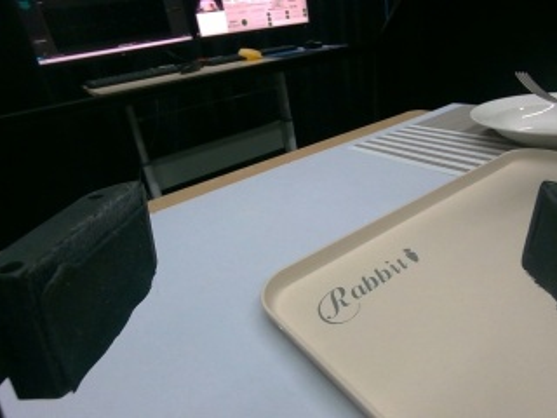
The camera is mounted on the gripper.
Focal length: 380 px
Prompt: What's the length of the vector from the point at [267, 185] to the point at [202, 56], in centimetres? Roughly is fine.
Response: 148cm.

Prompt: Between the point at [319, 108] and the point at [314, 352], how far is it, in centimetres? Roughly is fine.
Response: 202cm.

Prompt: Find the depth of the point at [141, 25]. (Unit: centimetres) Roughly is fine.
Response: 162cm.

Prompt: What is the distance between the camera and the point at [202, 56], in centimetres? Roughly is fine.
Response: 178cm.

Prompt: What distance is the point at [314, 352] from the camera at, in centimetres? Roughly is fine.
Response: 22cm.

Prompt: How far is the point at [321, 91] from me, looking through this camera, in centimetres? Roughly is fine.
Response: 209cm.

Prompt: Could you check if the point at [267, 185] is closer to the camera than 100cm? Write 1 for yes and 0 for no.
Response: 1

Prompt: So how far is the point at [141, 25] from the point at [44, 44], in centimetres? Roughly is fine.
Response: 37cm.

